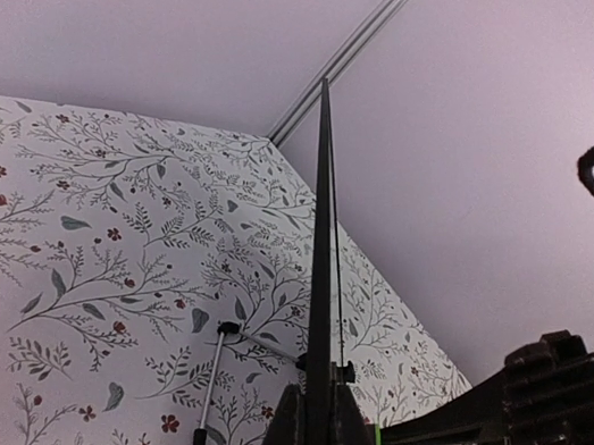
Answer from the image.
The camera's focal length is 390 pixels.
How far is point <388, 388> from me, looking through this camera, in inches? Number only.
19.4
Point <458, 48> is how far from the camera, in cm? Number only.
67.7
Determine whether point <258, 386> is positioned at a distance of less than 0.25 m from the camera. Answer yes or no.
No.
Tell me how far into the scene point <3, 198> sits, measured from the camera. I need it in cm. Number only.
30.0
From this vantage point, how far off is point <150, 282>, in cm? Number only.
36.8
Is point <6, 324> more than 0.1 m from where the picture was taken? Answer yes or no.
Yes.
